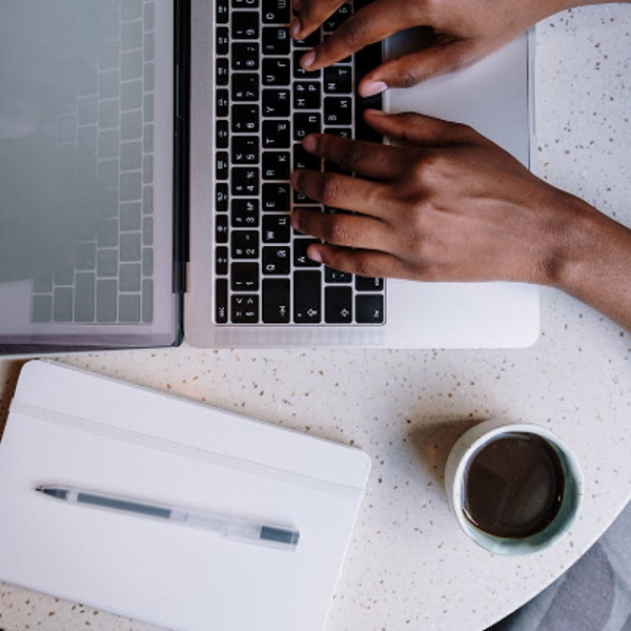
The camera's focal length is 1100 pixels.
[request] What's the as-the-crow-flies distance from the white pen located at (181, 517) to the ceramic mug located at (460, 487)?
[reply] About 163 millimeters.
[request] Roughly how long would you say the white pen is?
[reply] About 155 millimeters.
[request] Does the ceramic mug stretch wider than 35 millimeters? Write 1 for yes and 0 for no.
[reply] 1
